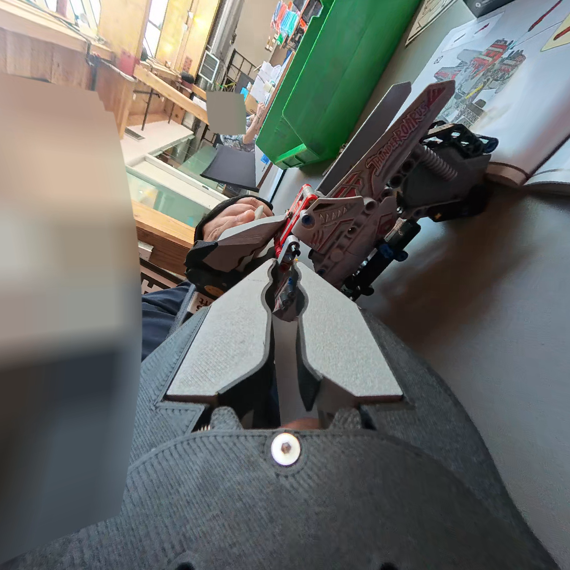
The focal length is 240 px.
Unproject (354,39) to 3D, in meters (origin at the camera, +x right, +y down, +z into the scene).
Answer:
(0.087, -0.311, 0.303)

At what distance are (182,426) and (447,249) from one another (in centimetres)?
17.3

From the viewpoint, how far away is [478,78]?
0.181 metres

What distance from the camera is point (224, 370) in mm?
71

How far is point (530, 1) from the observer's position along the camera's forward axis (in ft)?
0.551

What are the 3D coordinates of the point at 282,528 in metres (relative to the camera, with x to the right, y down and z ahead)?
(0.000, 0.041, 0.040)

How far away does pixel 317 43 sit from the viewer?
0.946 ft

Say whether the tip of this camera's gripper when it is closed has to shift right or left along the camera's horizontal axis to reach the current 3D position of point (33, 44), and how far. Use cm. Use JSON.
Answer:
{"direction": "left", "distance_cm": 297.9}

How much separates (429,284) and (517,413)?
78 millimetres

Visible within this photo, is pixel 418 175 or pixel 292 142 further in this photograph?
pixel 292 142

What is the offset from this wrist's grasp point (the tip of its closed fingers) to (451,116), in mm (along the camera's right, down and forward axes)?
(132, -118, 36)

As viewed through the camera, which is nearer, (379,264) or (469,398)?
(469,398)

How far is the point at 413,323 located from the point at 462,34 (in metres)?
0.279

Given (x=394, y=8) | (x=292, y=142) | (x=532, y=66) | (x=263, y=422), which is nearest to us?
(x=532, y=66)

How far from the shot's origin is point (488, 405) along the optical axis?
0.361ft

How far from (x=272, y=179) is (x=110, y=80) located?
18.193 feet

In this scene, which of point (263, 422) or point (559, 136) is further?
point (263, 422)

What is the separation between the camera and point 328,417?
2.94 inches

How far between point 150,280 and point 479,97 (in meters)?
0.899

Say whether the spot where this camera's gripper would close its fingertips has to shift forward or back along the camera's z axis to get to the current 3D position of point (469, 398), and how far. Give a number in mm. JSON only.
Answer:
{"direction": "back", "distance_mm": 36}

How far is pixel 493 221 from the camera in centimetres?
13.8

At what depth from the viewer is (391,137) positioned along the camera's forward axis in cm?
11.3

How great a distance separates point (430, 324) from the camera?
147mm

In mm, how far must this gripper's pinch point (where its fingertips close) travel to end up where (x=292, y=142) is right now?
456

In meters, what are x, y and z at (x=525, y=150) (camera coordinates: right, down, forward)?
(0.129, -0.072, 0.128)

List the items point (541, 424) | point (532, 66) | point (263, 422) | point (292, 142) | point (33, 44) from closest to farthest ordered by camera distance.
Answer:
point (541, 424) < point (532, 66) < point (263, 422) < point (292, 142) < point (33, 44)

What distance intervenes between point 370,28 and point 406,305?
36.9cm
